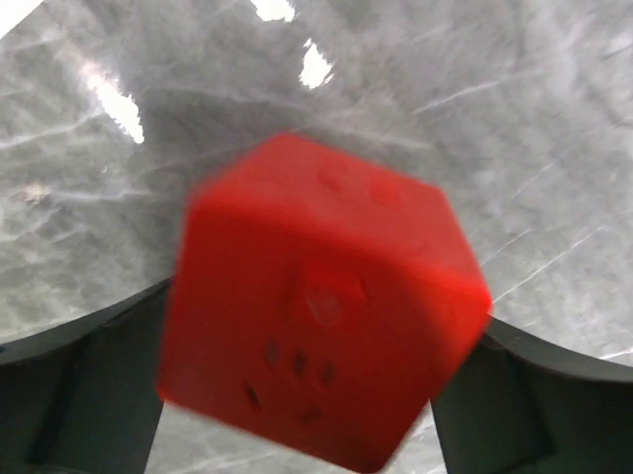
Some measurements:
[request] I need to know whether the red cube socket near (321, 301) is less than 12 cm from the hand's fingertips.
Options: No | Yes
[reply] Yes
